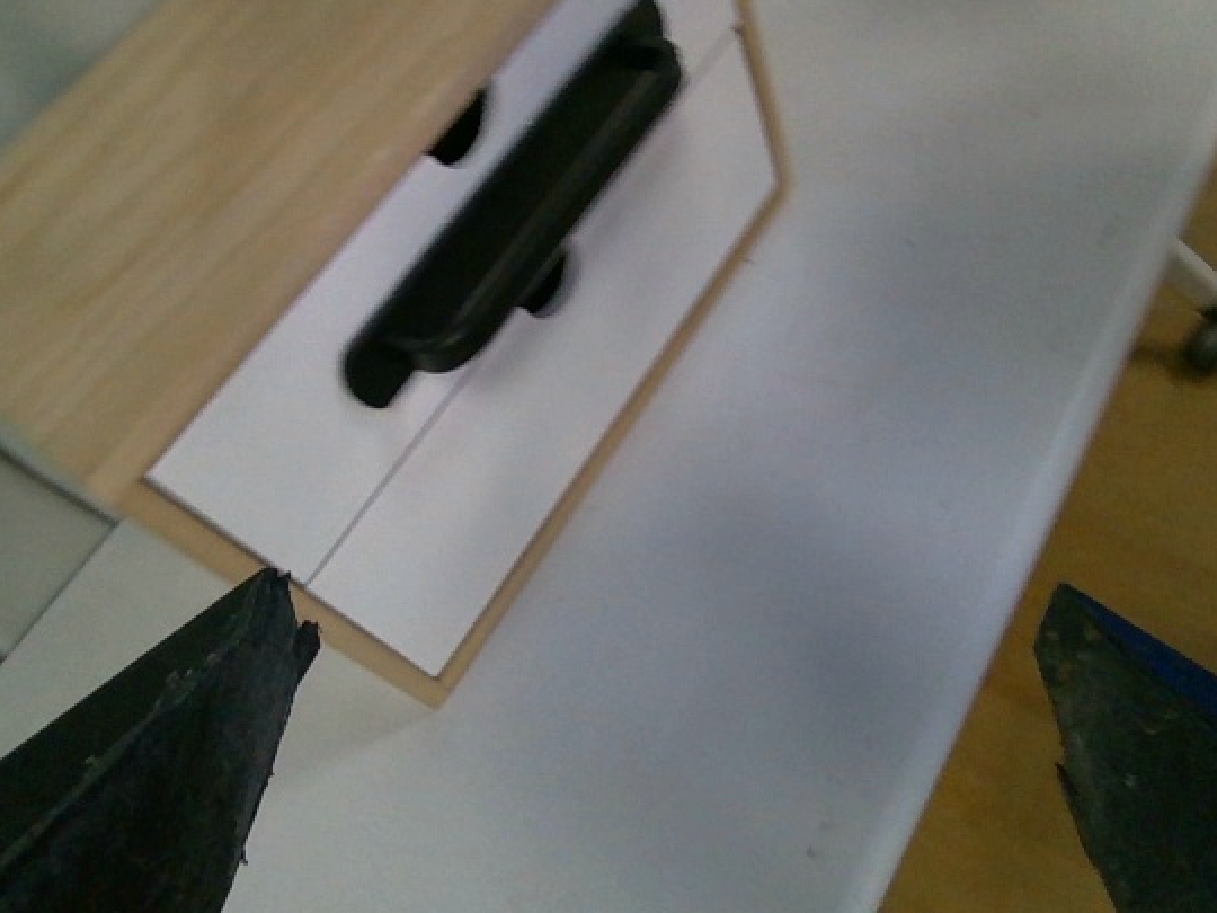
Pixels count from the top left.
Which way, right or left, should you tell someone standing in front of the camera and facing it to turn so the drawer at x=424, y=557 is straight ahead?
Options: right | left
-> right
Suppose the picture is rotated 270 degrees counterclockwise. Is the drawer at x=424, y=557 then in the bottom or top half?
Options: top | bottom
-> top
